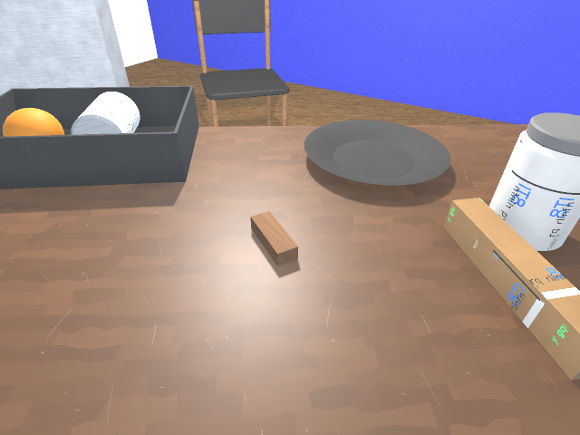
Operator: Find the distance between the plate at (377, 152) and the block at (274, 238). In millimeters, please. Just the number.
Robot: 289
Operator: Find the distance between the spot at pixel (186, 152) and the spot at pixel (479, 227). In millimeters, please. Just the number.
Robot: 401
Operator: Find the distance between the spot at pixel (336, 115) and the spot at pixel (277, 265). In millimeters, please. Just the number.
Robot: 2610
Operator: Find the distance between the spot at pixel (72, 52) and the spot at pixel (495, 203). In millimeters, please. Just the number.
Robot: 1517
Operator: Figure out whether the block at (274, 238) or the plate at (377, 152) is nearer the camera.
Robot: block
Operator: the spot at pixel (186, 152) or the spot at pixel (277, 265) nearer to camera
Robot: spot at pixel (277, 265)
Operator: From this vantage point, how far off is the spot at pixel (336, 115) (millimeters)? Just the number.
Robot: 2822
Operator: The spot at pixel (72, 52) vs the spot at pixel (495, 203): is the first one nearer the camera? Reply YES or NO.
Robot: NO
